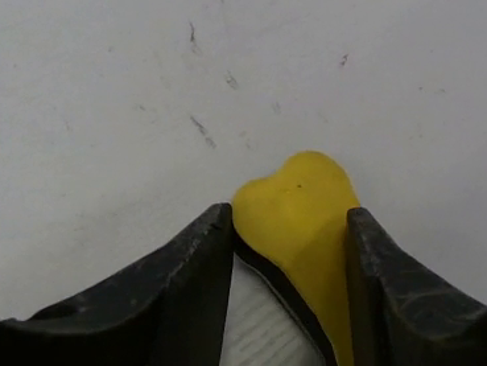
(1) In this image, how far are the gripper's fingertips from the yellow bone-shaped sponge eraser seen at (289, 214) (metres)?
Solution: 0.004 metres from the fingertips.
